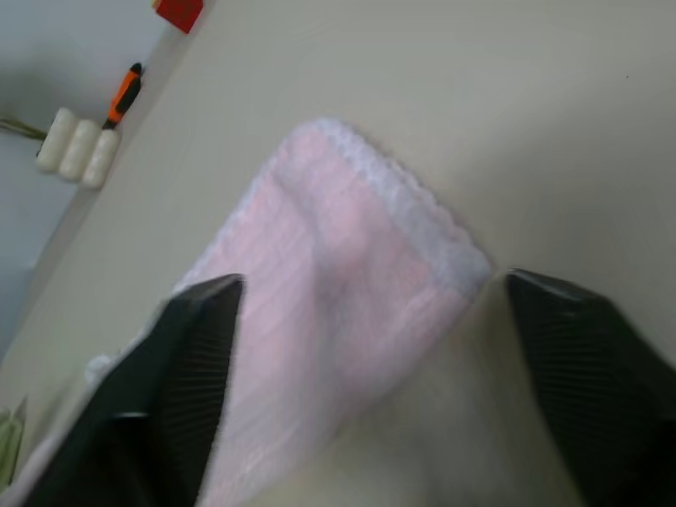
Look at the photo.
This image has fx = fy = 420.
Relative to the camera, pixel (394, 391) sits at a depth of 4.3 inches.
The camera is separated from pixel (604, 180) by 3.7 inches.
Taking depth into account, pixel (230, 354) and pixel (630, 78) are 4.4 inches apart.
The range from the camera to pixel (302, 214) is 6.3 inches.
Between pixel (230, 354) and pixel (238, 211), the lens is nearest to pixel (230, 354).
